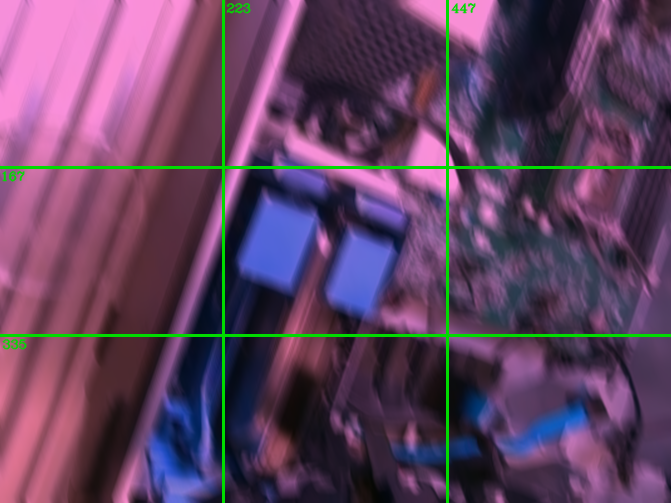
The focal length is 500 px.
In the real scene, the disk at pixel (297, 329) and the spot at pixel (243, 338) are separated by 0.03 meters, point to point.
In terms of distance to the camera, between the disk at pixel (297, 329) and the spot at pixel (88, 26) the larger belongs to the spot at pixel (88, 26).
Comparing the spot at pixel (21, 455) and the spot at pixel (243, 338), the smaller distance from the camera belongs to the spot at pixel (243, 338).
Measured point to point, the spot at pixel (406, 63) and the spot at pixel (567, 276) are 0.28 meters apart.
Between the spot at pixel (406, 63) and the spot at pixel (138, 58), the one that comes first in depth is the spot at pixel (406, 63).
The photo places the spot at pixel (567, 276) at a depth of 0.41 meters.
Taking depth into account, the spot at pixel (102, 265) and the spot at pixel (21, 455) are 0.12 meters apart.
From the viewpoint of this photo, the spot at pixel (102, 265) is 0.28 meters away.
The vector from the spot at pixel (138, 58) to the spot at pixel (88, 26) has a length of 0.03 meters.
